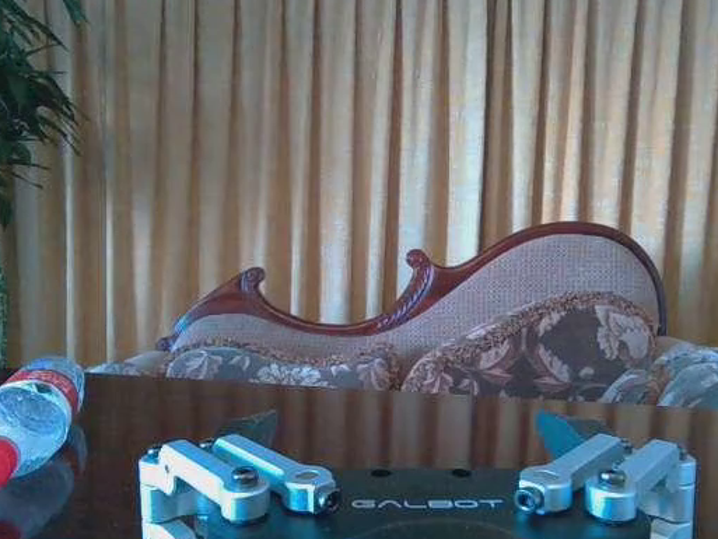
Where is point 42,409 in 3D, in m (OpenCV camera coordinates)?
(-0.248, 0.111, 0.434)

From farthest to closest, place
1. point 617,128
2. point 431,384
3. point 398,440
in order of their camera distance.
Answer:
point 617,128
point 431,384
point 398,440

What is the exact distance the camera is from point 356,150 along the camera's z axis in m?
2.38

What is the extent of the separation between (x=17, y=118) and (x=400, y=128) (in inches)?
56.01

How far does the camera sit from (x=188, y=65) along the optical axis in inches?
97.23

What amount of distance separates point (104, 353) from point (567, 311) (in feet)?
6.73

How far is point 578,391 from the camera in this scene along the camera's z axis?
1.45 metres

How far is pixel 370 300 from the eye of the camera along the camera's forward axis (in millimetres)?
2399

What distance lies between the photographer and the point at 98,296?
256.0 cm

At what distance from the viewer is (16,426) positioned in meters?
0.40

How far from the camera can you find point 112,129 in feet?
8.29

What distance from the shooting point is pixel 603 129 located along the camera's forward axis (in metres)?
2.28

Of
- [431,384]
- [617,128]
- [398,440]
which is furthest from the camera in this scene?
[617,128]

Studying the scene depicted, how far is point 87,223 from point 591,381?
2233 millimetres

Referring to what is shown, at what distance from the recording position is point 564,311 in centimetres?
151.4

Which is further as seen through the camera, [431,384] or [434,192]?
[434,192]

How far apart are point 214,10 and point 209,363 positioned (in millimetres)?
1628

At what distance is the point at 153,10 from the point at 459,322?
1.94 metres

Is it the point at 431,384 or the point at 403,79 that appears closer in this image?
the point at 431,384

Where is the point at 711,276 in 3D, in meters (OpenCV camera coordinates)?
(1.485, 0.029, 2.232)

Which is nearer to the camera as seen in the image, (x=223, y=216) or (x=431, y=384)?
(x=431, y=384)

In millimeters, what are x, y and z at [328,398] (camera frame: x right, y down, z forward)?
(-34, 148, 623)

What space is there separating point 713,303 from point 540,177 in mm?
899
